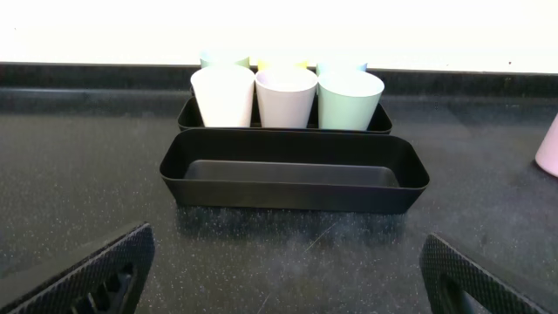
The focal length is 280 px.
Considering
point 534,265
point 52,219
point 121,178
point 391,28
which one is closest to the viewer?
point 534,265

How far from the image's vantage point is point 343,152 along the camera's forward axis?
0.331 m

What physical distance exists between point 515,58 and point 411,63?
170 mm

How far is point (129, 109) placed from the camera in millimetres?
451

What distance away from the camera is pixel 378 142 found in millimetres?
319

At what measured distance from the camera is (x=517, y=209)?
29.5 centimetres

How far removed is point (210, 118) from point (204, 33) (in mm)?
182

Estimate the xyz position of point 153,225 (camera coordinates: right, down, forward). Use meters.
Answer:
(-0.115, 0.065, 0.271)

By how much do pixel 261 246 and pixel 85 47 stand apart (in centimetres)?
46.1

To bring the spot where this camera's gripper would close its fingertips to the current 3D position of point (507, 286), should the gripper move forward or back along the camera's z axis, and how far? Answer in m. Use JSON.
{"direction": "back", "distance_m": 0.038}

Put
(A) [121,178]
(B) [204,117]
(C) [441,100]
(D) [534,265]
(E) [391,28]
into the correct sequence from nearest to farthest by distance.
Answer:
(D) [534,265] < (A) [121,178] < (B) [204,117] < (E) [391,28] < (C) [441,100]

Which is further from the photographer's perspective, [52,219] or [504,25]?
[504,25]

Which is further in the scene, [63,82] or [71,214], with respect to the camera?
[63,82]

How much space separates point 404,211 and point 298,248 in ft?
0.388

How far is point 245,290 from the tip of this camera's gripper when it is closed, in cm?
14.5

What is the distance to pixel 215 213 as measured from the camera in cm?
28.4

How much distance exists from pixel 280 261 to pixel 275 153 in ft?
0.445

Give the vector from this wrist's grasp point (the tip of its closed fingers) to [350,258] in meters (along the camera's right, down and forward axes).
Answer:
(0.068, 0.052, 0.149)

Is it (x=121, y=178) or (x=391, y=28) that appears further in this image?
(x=391, y=28)

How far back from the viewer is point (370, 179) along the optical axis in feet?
1.068

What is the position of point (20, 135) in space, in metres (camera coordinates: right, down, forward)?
(-0.350, -0.031, 0.388)

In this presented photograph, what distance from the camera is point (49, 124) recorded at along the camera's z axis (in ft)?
1.355

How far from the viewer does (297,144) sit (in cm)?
33.0

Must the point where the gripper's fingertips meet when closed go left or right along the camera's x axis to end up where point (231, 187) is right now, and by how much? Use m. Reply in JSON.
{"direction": "left", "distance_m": 0.039}

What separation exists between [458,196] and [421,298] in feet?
0.467

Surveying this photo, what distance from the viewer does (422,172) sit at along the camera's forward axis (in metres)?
0.277

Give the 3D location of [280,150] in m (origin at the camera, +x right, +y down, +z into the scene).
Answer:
(0.009, -0.009, 0.337)
